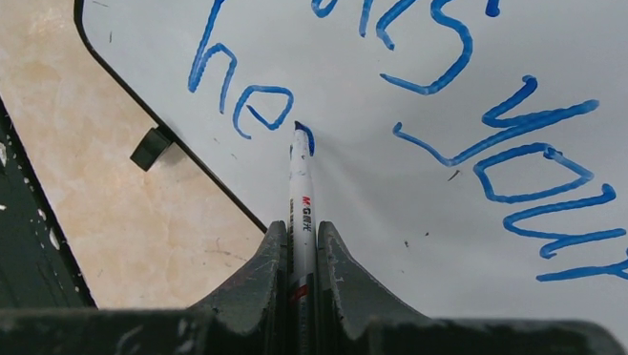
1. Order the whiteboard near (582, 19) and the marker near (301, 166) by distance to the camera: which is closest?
The whiteboard
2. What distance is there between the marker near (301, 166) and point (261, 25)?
2.3 in
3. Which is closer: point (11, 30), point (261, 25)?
Point (261, 25)
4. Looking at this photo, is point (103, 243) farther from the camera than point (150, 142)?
Yes
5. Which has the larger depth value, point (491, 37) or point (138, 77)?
Point (138, 77)
